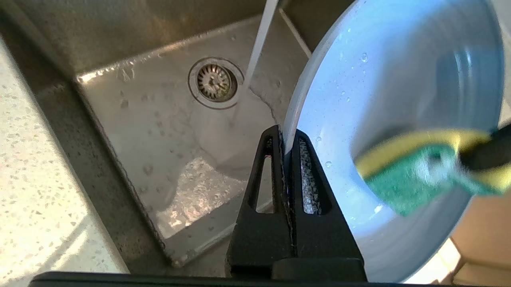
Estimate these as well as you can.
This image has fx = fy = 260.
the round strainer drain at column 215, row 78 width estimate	0.10 m.
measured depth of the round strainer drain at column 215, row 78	0.54 m.
